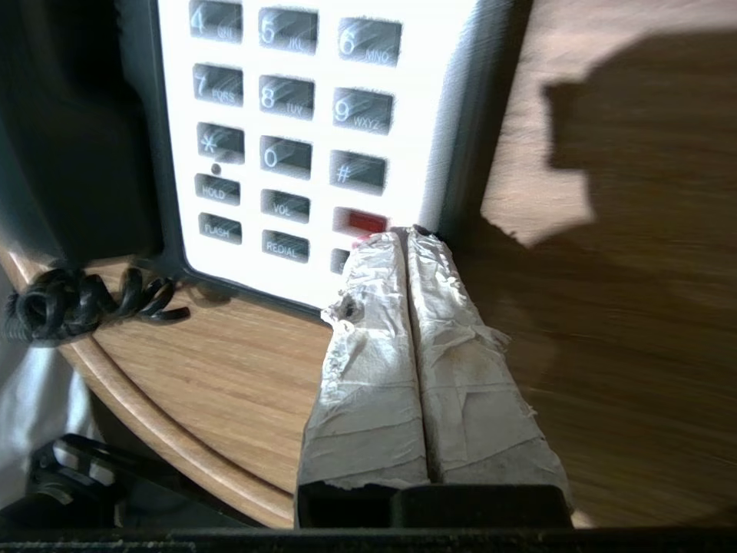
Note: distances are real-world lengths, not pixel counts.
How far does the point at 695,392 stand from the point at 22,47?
18.6 cm

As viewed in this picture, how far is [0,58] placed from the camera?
0.340ft

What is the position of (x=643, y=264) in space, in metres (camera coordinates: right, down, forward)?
(0.071, -0.003, 0.129)

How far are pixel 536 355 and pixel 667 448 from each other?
0.152ft

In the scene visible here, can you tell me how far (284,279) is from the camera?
13.7 centimetres

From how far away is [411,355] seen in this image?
0.294 ft

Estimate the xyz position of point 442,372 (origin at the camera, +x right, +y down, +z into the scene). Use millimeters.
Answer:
(13, 17, 87)

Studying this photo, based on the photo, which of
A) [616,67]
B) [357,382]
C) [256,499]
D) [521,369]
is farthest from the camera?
[256,499]

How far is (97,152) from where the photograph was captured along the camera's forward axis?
125 mm

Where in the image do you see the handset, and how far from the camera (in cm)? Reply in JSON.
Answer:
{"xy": [35, 138], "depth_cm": 11.5}

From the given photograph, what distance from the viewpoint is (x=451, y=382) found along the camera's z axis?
0.09 m

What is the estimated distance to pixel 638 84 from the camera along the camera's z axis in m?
0.11

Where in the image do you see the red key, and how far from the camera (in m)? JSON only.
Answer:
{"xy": [361, 221], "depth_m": 0.119}

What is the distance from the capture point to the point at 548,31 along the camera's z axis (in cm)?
11.6

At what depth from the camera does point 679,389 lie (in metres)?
0.14

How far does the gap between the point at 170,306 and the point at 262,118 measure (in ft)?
0.35

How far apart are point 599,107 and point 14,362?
2.257 feet

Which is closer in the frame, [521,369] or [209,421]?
[521,369]

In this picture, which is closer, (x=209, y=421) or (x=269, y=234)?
(x=269, y=234)
